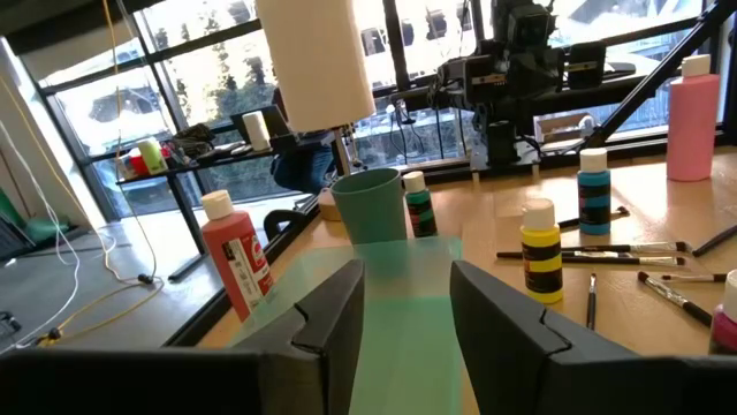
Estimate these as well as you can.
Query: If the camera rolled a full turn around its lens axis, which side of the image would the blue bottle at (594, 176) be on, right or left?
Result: right
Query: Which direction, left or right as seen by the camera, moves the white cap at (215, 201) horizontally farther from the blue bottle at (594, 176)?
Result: left
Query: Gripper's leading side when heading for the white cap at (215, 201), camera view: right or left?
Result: left
